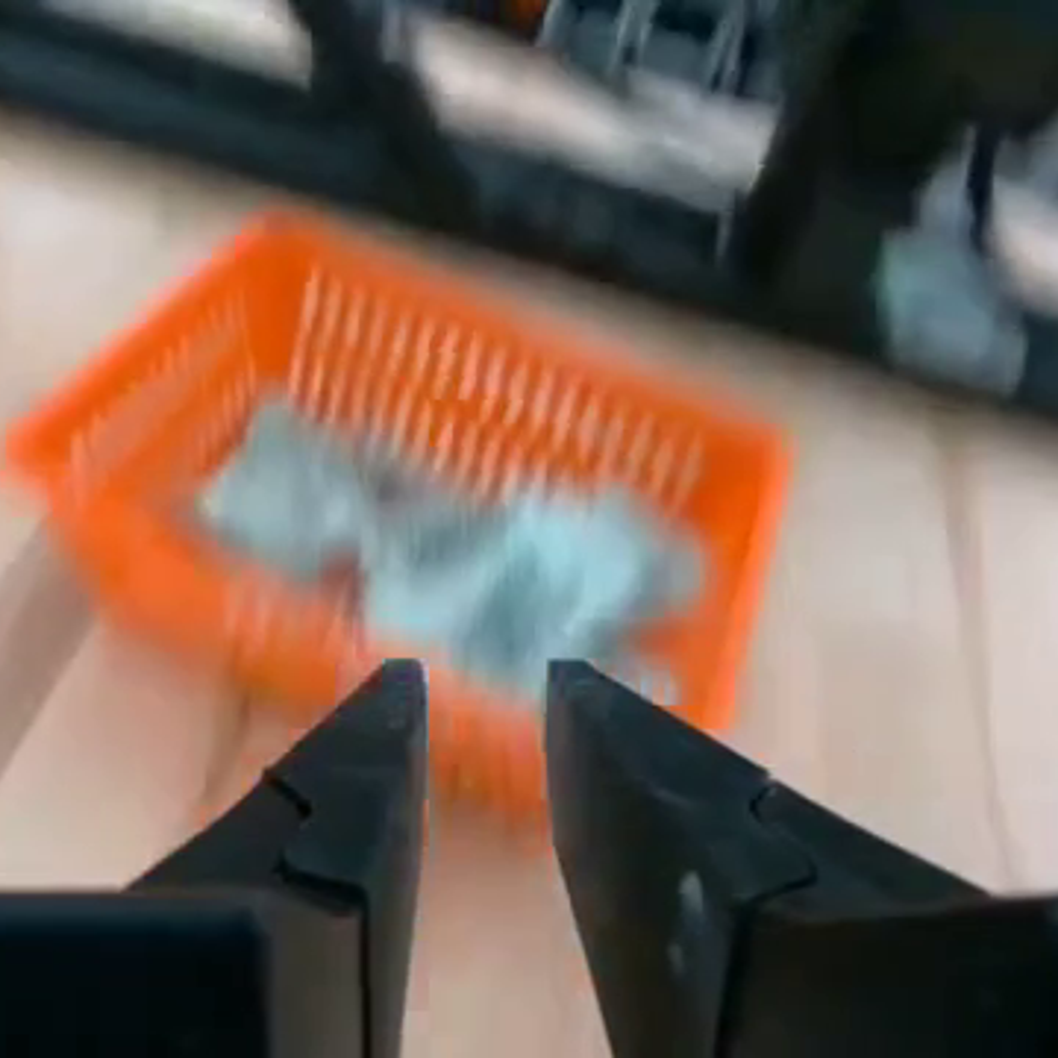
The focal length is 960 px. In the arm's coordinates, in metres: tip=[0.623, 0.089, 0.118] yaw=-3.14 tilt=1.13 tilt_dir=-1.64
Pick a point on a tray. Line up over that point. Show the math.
Tray: at (412, 504)
Where the gripper would land: (350, 1014)
Gap right in the picture ≈ 0.010 m
Gap up in the picture ≈ 0.128 m
Picture right, in the arm's axes = (cos(yaw), sin(yaw)) = (cos(-3.14), sin(-3.14)) = (-1.000, -0.002)
Picture up, in the arm's axes = (-sin(yaw), cos(yaw)) = (0.002, -1.000)
Move = gap right × picture right + gap up × picture up = 0.010 × (-1.000, -0.002) + 0.128 × (0.002, -1.000) = (-0.010, -0.128) m
Goal = tip + move = (0.623, 0.089) + (-0.010, -0.128) = (0.613, -0.039) m
Length of the move = √((-0.010)² + (-0.128)²) = 0.128 m
Lined up to begin with (within 0.02 m)? 0.128 ≥ 0.02, so no
